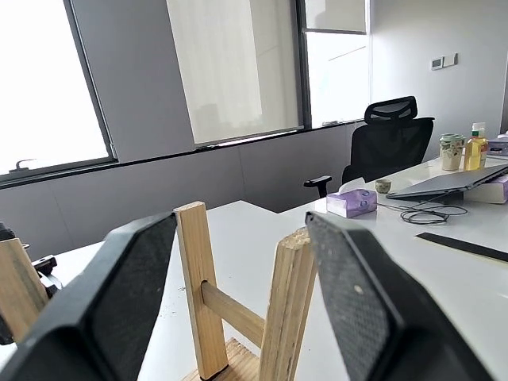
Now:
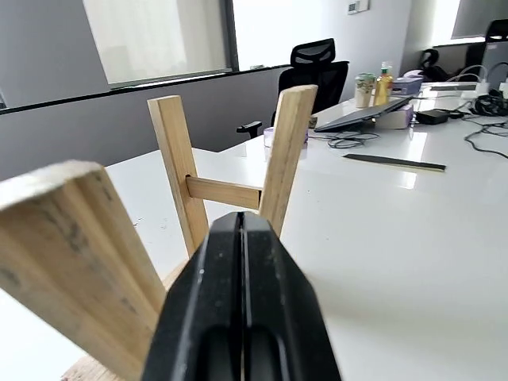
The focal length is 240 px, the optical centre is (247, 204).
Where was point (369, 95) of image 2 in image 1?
[459, 156]
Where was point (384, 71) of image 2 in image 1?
[476, 133]
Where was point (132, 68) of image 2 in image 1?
[216, 129]
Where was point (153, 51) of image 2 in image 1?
[235, 116]
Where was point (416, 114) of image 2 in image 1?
out of view
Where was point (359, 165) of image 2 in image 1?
[438, 249]
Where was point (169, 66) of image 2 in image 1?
[247, 127]
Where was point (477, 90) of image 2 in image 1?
out of view
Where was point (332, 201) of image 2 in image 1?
hidden
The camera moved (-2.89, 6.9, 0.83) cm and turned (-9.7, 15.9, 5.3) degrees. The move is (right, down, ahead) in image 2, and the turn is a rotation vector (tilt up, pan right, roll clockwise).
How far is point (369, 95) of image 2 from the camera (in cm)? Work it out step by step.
Match in image 1: (459, 156)
Lens distortion: small
Without the rotation = (459, 156) rotated by (9.7, -15.9, -5.3) degrees = (363, 110)
Parallax in y = 110 - 95 = 15 px
Pixels from centre = 110 - 204 = -94 px
Depth = (focal length * move down - pixels from centre * move ahead) / parallax = (240 * 6.9 - (-94) * 0.83) / 15 = (1656 - (-78.02)) / 15 = 1734.02 / 15 = 115.6 cm
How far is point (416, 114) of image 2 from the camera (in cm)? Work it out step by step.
Match in image 1: out of view, so can't triangulate
Estimated depth ~ 84.6 cm
